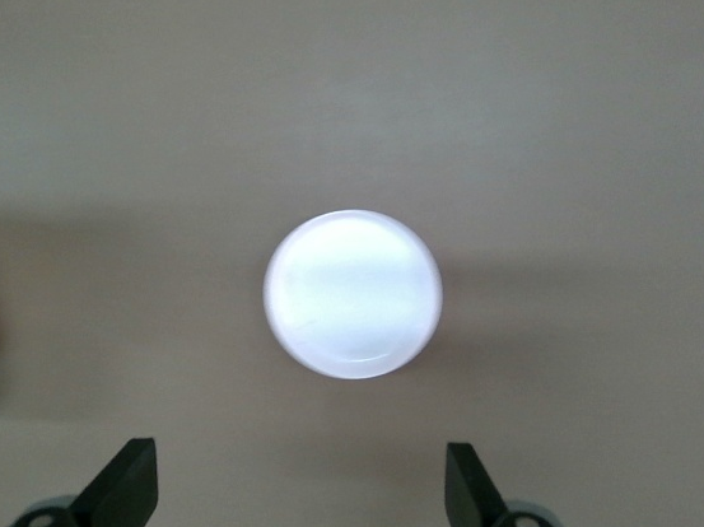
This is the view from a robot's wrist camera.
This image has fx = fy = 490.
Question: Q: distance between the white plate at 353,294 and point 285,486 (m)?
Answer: Close to 0.258 meters.

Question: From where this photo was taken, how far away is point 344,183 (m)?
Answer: Depth: 0.527 meters.

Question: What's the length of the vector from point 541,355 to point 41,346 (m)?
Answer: Straight line: 0.600 meters.

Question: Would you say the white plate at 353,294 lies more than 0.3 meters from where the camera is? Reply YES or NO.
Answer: YES

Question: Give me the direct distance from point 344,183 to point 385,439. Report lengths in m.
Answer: ~0.295 meters

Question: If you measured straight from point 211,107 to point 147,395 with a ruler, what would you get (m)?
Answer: I get 0.353 meters.

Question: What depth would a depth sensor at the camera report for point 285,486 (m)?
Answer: 0.592 meters or so.

